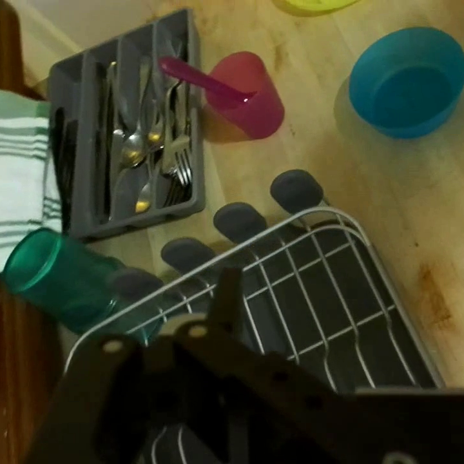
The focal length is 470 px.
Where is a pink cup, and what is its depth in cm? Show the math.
Pixel: (259, 122)
Endpoints: (223, 58), (263, 138)
Apparent size = √((263 − 223)² + (138 − 58)²) = 89 px
Actual size ≈ 10.2 cm
Depth = focal length × actual size ÷ apparent size = 470 × 10.2 ÷ 89 = 53.9 cm
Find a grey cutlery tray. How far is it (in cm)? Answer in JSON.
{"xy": [140, 222], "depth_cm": 58.0}
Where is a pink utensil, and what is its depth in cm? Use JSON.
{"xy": [194, 77], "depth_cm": 52.8}
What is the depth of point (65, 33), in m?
1.069
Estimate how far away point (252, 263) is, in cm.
47.6
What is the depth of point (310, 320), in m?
0.447
